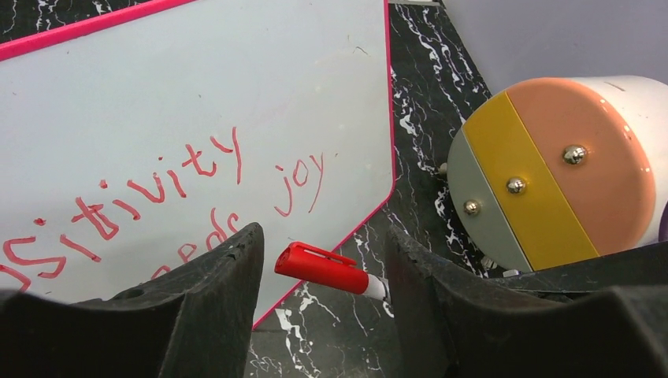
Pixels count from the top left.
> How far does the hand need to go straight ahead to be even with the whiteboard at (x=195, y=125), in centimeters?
10 centimeters
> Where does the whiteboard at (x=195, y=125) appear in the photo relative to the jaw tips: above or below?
Above
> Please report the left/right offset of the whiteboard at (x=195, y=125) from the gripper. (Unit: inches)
Left: 3 inches
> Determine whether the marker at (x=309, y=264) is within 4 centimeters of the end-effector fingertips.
Yes
